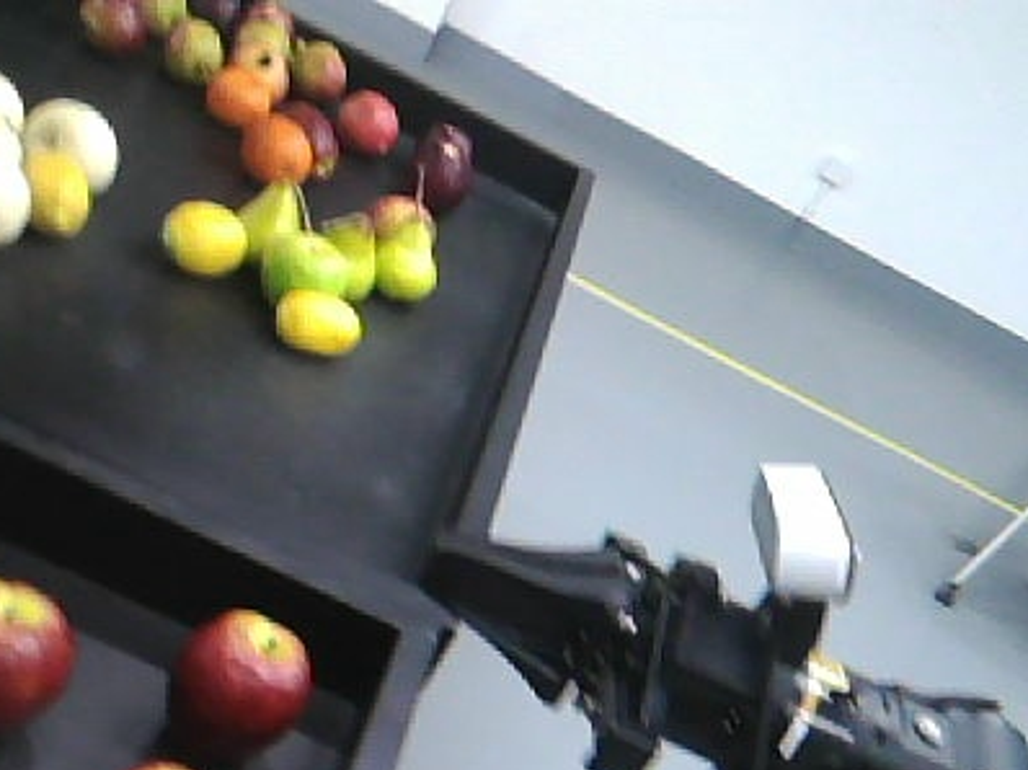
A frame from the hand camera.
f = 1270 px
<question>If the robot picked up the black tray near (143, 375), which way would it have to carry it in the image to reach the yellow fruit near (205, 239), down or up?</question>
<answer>up</answer>
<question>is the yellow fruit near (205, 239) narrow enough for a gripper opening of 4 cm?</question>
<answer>no</answer>
